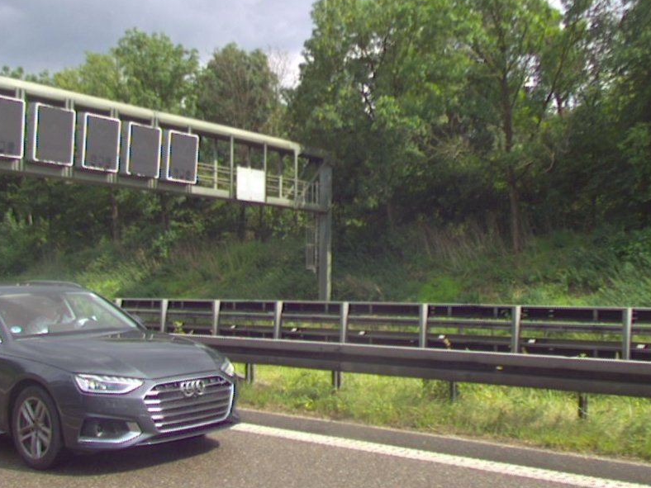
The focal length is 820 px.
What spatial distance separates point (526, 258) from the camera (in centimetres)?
3817

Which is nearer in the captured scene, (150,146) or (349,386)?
(349,386)

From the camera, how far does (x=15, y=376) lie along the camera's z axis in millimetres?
6793

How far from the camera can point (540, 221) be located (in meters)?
40.1

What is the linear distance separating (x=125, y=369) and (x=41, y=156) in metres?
20.8

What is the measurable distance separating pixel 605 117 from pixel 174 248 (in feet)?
90.2

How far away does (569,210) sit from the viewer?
4053 centimetres

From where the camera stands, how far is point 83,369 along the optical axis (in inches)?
280

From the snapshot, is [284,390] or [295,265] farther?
[295,265]

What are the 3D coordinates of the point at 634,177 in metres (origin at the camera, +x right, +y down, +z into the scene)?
(13.03, -2.75, 36.04)

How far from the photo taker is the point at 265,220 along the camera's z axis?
186 feet

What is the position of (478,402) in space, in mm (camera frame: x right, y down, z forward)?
(1536, 1563, 8416)

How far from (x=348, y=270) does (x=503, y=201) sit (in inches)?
337

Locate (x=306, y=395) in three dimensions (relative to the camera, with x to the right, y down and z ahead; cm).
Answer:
(-23, 165, 922)

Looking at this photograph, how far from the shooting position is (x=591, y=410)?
8472 mm

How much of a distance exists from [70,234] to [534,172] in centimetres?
3528

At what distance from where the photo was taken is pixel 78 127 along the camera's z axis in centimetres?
2776

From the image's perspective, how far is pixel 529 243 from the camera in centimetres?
3945

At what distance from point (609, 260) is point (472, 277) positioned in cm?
618

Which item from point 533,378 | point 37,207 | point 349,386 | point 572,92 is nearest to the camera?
point 533,378

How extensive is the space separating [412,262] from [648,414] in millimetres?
33054

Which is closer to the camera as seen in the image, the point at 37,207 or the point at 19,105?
the point at 19,105

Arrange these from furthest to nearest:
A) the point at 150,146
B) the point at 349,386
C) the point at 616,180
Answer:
the point at 616,180 > the point at 150,146 > the point at 349,386
